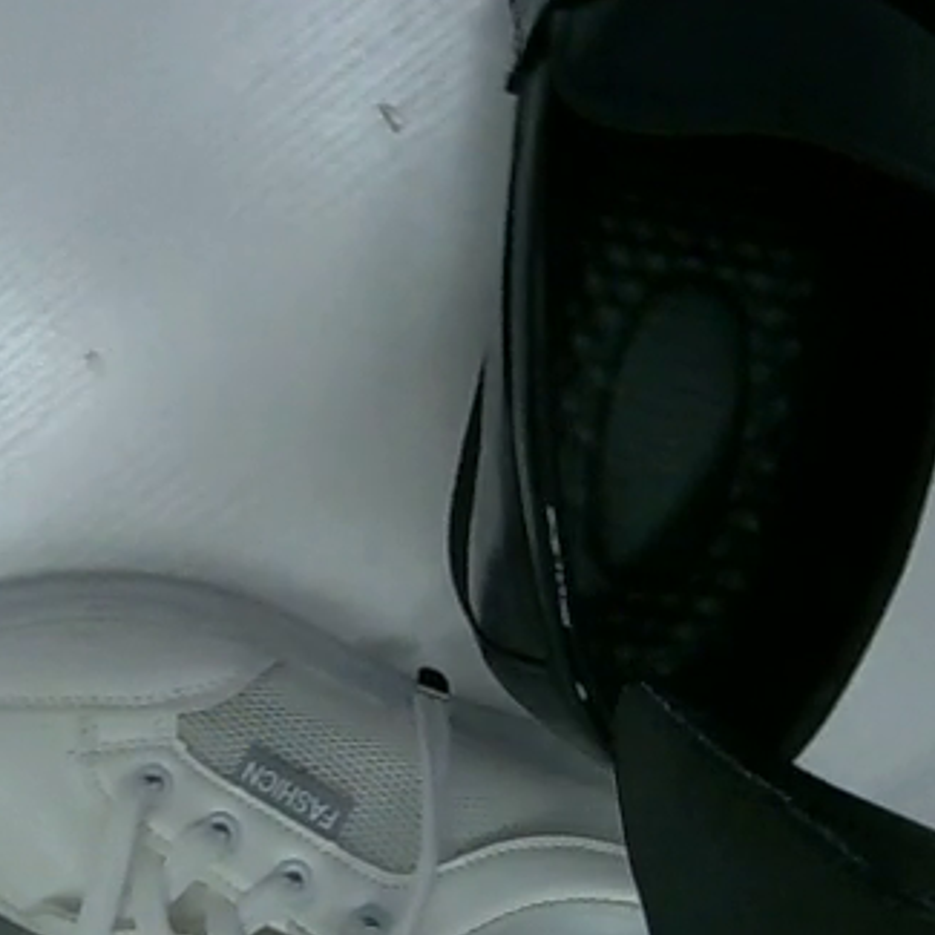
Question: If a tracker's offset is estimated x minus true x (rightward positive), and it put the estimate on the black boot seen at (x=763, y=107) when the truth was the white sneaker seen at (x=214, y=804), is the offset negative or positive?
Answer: positive

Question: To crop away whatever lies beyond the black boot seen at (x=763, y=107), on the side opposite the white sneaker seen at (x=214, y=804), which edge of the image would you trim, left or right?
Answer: right

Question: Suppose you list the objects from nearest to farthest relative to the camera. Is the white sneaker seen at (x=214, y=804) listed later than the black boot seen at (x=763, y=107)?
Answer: yes

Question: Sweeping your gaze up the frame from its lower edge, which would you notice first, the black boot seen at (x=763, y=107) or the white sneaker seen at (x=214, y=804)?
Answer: the white sneaker

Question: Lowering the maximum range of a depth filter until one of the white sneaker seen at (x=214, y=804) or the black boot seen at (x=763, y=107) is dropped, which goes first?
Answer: the white sneaker

